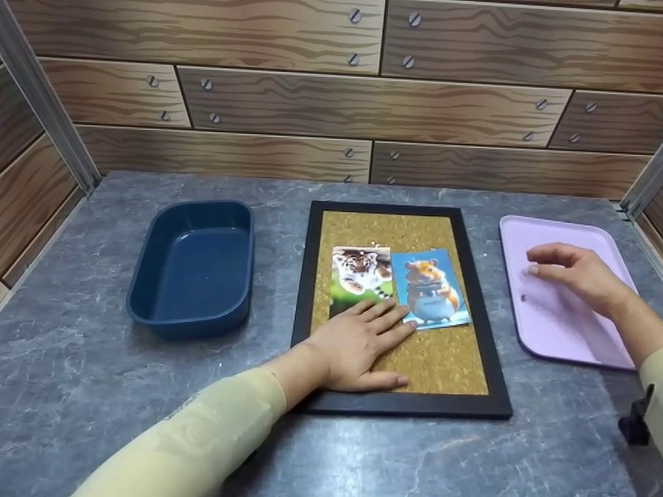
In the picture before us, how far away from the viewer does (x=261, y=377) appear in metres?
0.42

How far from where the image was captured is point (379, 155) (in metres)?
0.77

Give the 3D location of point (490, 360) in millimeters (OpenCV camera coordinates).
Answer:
(229, 161, 527)

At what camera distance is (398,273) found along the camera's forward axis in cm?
63.5

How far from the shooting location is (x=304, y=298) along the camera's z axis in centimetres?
59.8

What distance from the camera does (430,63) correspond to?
62.4cm

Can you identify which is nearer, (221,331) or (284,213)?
(221,331)

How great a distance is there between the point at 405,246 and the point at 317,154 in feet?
0.88

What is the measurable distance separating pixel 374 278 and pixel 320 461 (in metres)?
0.28

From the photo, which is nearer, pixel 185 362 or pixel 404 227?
pixel 185 362

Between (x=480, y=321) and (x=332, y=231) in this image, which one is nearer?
(x=480, y=321)

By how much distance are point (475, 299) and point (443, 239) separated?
0.451 feet

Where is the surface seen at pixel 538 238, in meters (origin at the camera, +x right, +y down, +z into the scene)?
(0.397, -0.019, 0.693)

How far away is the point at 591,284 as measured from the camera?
1.669ft

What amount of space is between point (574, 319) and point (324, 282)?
41.2cm

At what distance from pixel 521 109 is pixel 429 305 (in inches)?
16.24

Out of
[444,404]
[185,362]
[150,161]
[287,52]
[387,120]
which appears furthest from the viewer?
[150,161]

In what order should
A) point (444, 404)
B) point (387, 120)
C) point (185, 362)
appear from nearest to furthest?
1. point (444, 404)
2. point (185, 362)
3. point (387, 120)

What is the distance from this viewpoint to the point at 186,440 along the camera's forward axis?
1.107 ft

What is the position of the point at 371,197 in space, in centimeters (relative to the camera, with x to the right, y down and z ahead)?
(8.3, -10.7, 78.1)

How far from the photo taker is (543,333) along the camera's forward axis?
1.869ft

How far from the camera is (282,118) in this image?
0.72 metres

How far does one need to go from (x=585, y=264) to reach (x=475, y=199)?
0.953 feet
